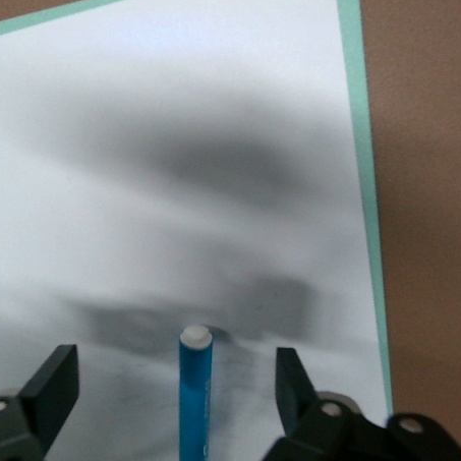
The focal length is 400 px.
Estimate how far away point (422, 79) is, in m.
0.155
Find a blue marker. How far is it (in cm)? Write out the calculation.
Position in the image: (194, 394)
Opposite edges: (179, 392), (210, 392)
Size in pixels = 210 - 179 = 31 px
Real size: about 1.5 cm
Distance from the camera = focal length * real size / size in pixels = 400 * 1.5 / 31 = 19.4 cm
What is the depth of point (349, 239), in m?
0.174
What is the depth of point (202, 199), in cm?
17.5
